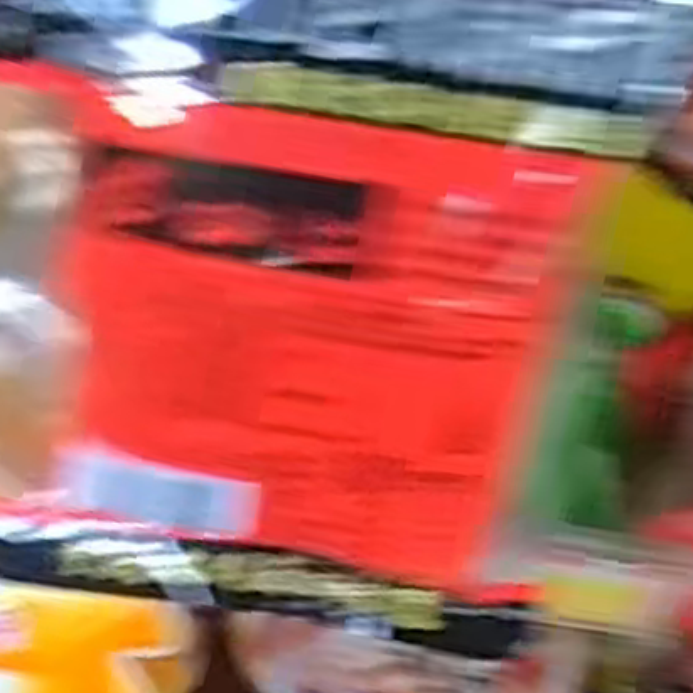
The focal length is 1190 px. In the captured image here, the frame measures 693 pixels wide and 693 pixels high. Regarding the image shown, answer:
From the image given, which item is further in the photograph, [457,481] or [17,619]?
[17,619]

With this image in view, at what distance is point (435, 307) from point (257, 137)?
45 millimetres

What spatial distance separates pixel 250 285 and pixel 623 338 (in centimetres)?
27.6

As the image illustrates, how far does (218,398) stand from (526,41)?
3.39 inches

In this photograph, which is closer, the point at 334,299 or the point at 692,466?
the point at 334,299

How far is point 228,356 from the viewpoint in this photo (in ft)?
0.746

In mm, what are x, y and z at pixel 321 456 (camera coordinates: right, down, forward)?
(-5, 22, 240)

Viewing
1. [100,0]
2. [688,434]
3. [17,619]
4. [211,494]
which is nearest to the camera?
[100,0]

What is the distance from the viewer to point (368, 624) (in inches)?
10.49

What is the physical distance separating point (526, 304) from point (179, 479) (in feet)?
0.257

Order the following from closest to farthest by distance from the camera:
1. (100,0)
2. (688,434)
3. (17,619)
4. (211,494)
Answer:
(100,0), (211,494), (17,619), (688,434)

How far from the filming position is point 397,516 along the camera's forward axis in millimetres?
248

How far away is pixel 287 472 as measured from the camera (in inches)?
9.53

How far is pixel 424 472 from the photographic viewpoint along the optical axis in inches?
9.54

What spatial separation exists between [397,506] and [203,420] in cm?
4.4

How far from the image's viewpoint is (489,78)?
21.5 cm

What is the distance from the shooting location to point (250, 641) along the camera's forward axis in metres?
0.500

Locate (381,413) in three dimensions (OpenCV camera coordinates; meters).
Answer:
(0.007, 0.013, 0.234)

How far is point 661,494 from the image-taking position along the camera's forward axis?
484 millimetres

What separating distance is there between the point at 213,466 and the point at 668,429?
0.924 ft

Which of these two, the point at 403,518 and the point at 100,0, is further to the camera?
the point at 403,518

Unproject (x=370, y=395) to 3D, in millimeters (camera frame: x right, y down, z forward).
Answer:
(4, 10, 232)

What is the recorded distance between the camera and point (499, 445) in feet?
0.810
